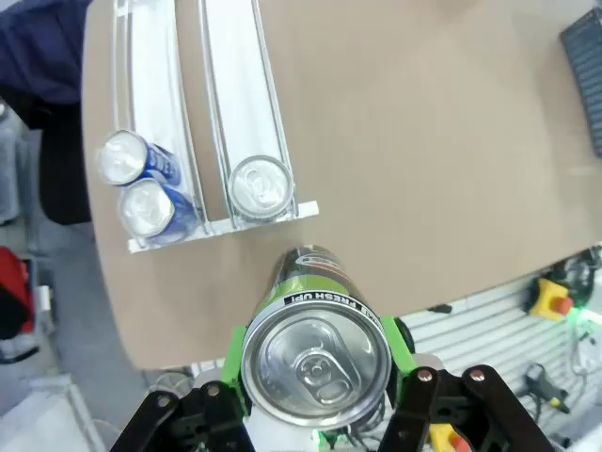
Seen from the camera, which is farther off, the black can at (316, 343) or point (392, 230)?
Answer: Point (392, 230), by depth.
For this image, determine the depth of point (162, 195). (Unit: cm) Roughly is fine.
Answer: 27 cm from the camera.
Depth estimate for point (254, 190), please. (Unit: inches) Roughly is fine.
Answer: Maybe 11 in.
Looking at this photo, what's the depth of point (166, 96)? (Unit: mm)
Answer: It's roughly 395 mm from the lens.
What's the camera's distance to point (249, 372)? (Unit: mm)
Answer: Roughly 117 mm.
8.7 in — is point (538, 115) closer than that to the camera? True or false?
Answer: False
